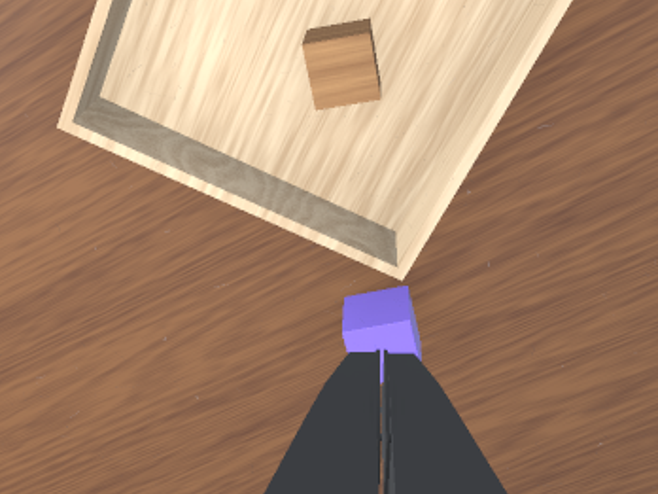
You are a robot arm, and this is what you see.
(1) Judging by depth only, is the cube at 341,65 nearer to the viewer than the block at 380,322? (Y/N)
Solution: Y.
(2) Along the camera's viewing axis, how much farther is pixel 82,228 than pixel 341,65?
Solution: About 2.9 inches further away.
(3) Does the camera see pixel 405,398 at a greater distance than pixel 292,59? (Y/N)
Solution: N.
(4) Less than 10 inches between the lens and pixel 426,70? (Y/N)
Solution: N.
